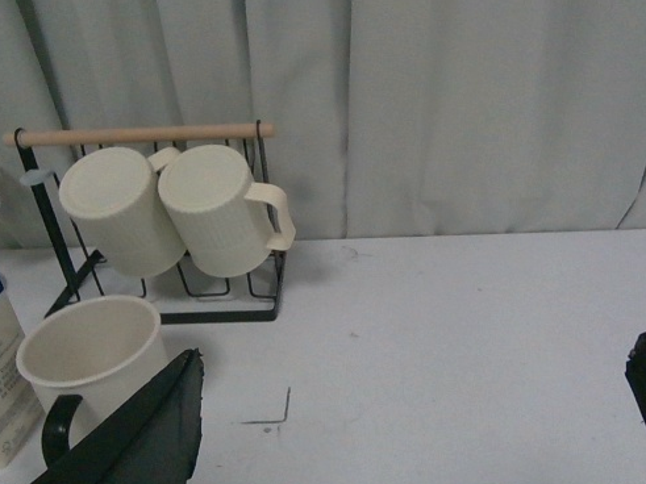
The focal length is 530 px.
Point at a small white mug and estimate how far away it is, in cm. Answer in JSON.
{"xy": [107, 190], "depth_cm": 41.6}
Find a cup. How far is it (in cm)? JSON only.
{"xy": [98, 347], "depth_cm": 41.4}
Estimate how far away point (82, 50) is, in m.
0.498
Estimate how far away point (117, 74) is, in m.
0.498
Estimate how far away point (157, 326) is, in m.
0.374
